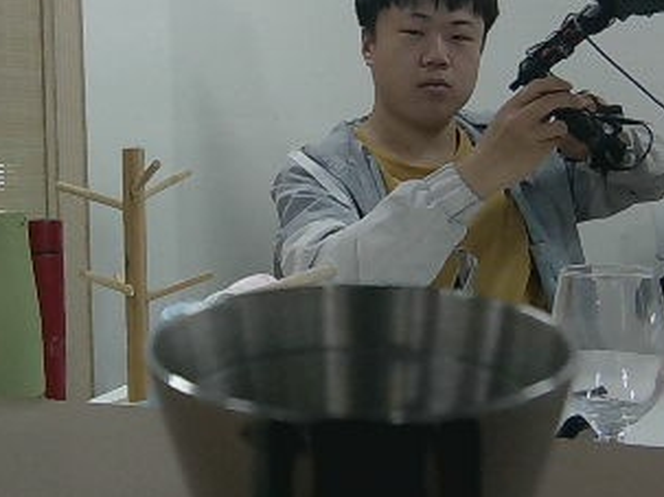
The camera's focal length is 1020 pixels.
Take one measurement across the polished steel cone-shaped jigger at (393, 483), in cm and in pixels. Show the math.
Actual span ~ 5.8 cm
Endpoints: (189, 483), (535, 483)
Span in pixels = 535 - 189 = 346 px
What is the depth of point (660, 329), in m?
0.66
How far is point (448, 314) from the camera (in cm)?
21.3
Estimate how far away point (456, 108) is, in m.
1.43
